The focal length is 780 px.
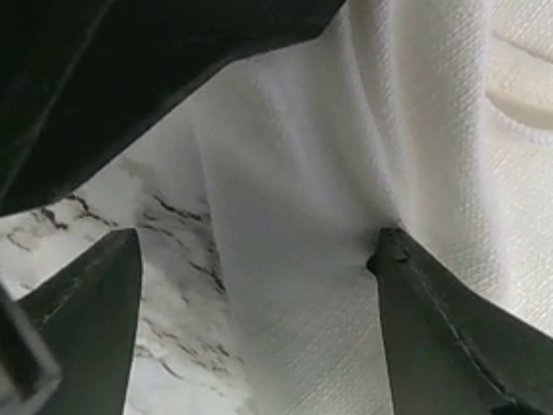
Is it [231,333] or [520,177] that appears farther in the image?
[231,333]

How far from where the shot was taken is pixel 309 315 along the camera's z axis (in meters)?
0.154

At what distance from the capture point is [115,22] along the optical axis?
74 millimetres

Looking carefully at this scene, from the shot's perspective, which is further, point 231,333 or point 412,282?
point 231,333

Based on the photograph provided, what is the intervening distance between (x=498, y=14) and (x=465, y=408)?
0.081 m

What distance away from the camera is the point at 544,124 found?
0.145m

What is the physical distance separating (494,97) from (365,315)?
0.163 ft

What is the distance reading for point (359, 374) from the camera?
0.159m

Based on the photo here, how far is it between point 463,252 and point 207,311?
0.056 m

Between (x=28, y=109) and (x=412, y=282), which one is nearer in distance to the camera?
(x=28, y=109)

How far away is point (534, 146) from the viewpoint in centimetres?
14.7

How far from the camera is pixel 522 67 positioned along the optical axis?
13.9cm

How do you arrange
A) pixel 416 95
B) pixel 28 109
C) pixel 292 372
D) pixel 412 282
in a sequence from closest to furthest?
pixel 28 109 → pixel 412 282 → pixel 416 95 → pixel 292 372

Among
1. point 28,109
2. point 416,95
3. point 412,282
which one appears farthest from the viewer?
point 416,95

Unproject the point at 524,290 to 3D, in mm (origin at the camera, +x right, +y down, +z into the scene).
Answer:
(52, 17, 164)

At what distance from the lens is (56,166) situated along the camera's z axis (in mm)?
66

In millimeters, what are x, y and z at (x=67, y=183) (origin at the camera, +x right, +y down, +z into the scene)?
(-18, -2, 68)

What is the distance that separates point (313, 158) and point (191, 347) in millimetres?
58

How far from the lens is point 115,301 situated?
0.416 feet

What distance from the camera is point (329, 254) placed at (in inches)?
5.87

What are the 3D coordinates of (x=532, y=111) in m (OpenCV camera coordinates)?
(0.048, -0.018, 0.143)

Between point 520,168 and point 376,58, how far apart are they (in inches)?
1.59

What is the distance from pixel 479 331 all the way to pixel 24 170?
0.057 meters
